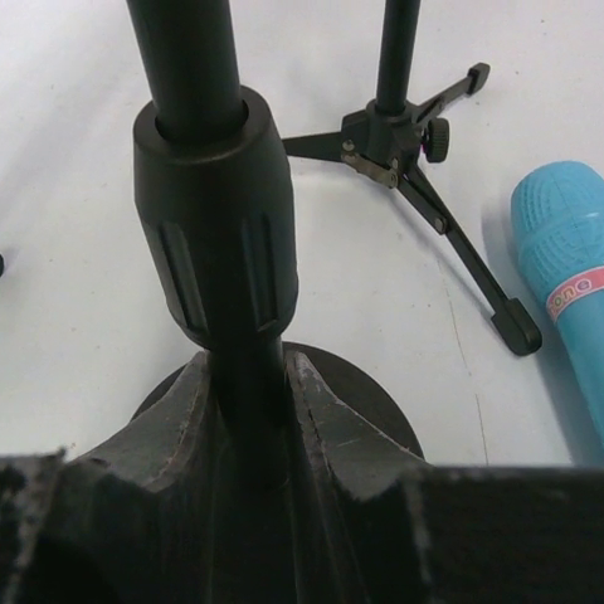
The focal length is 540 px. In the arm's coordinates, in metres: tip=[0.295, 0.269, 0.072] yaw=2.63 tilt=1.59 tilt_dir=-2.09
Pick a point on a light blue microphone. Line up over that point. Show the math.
Light blue microphone: pixel (578, 233)
Where the gripper would land: (276, 465)
Error right in the picture ≈ 0.122 m
Error up in the picture ≈ 0.071 m
Picture right, in the arm's axes = (cos(yaw), sin(yaw)) = (cos(2.63), sin(2.63)) = (-0.872, 0.490)
Picture up, in the arm's axes = (-sin(yaw), cos(yaw)) = (-0.490, -0.872)
Move = error right * picture right + error up * picture up = 0.122 * (-0.872, 0.490) + 0.071 * (-0.490, -0.872) = (-0.141, -0.002) m
Target = tip + move = (0.295, 0.269) + (-0.141, -0.002) = (0.154, 0.267) m
Distance to move = sqrt((-0.141)^2 + (-0.002)^2) = 0.141 m
Lined up before the move (within 0.02 m)? 0.141 >= 0.02, so no
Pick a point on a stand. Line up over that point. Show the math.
Stand: pixel (397, 131)
Where the gripper would land: (276, 465)
Error right in the picture ≈ 0.064 m
Error up in the picture ≈ 0.144 m
Picture right, in the arm's axes = (cos(yaw), sin(yaw)) = (cos(2.63), sin(2.63)) = (-0.872, 0.490)
Picture up, in the arm's axes = (-sin(yaw), cos(yaw)) = (-0.490, -0.872)
Move = error right * picture right + error up * picture up = 0.064 * (-0.872, 0.490) + 0.144 * (-0.490, -0.872) = (-0.126, -0.094) m
Target = tip + move = (0.295, 0.269) + (-0.126, -0.094) = (0.169, 0.175) m
Distance to move = sqrt((-0.126)^2 + (-0.094)^2) = 0.157 m
Lined up before the move (within 0.02 m)? 0.157 >= 0.02, so no
